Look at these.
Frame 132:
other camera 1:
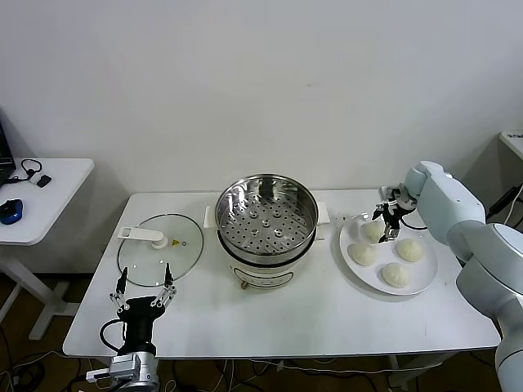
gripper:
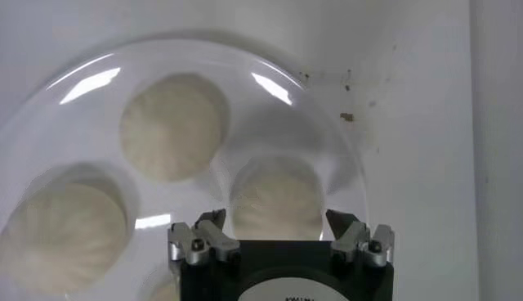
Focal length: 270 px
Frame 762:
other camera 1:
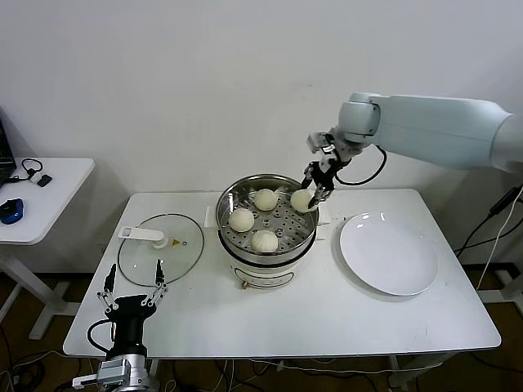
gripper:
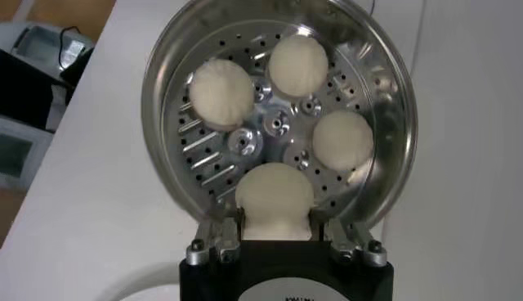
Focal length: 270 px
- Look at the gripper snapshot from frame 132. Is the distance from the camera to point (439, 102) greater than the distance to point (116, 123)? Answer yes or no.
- Yes
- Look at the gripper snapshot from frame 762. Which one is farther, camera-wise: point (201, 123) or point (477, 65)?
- Point (477, 65) is farther.
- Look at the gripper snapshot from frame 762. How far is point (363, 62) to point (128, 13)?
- About 16.7 in, straight-line.
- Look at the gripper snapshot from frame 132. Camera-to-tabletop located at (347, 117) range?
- Maybe 10.7 in.
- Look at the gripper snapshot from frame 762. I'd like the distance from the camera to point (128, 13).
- 19.1 in.
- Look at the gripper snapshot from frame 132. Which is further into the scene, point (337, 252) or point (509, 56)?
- The more distant is point (509, 56).
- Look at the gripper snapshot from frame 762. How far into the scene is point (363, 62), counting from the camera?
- It's 13.9 in away.
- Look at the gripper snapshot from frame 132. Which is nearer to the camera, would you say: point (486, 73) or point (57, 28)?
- The nearer one is point (57, 28).
